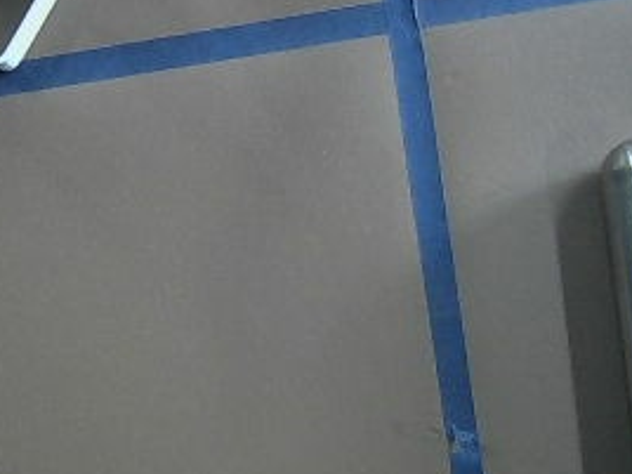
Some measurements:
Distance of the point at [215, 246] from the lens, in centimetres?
It's 34.3 centimetres away.
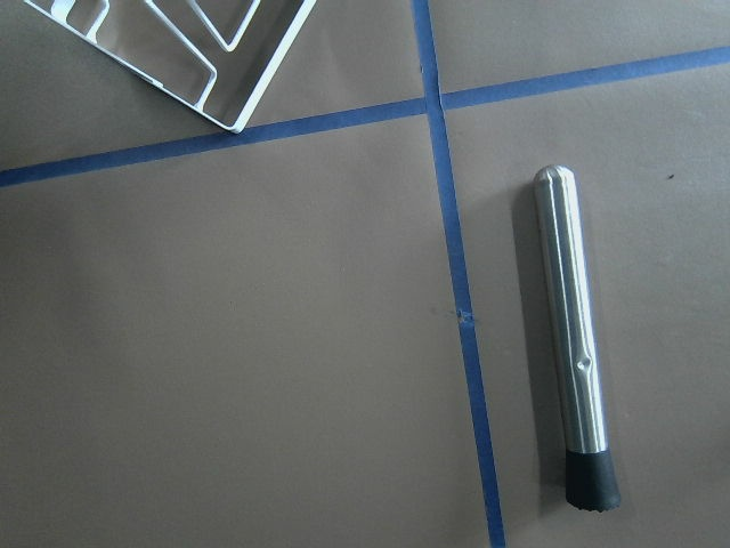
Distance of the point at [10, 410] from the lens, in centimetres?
It's 35.1 centimetres away.
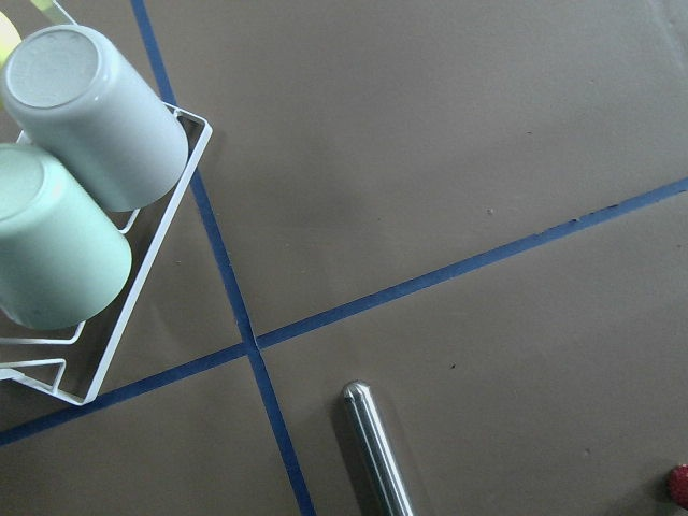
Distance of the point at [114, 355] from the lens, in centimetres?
It's 37.1 centimetres away.
